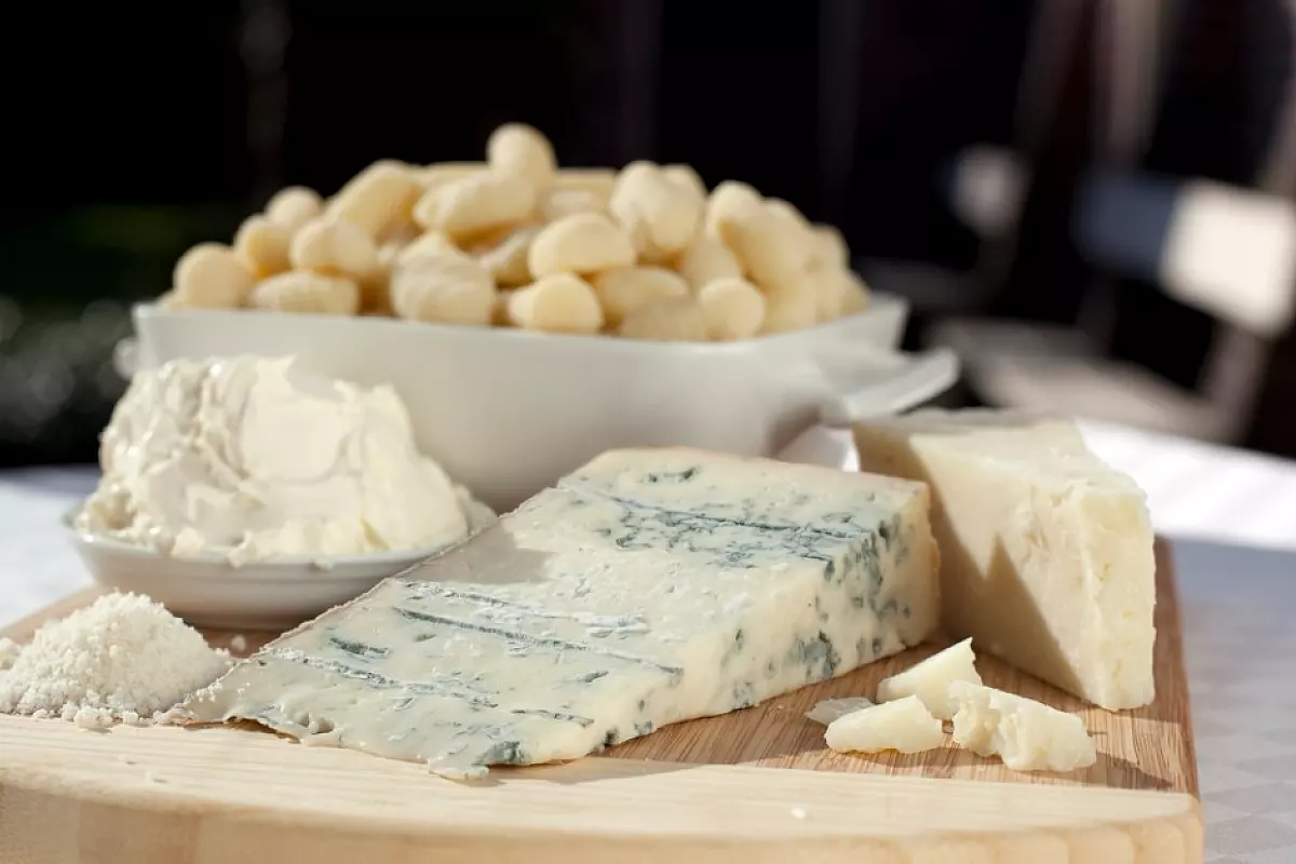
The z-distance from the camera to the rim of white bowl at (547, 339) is 63.2 cm.
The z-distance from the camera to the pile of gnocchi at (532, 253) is 64.1 cm.
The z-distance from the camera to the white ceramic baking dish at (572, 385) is 63.6 cm.
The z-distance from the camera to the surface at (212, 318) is 66.3 cm.
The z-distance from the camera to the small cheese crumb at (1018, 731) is 49.3 cm.
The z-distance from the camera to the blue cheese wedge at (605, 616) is 53.4 cm.
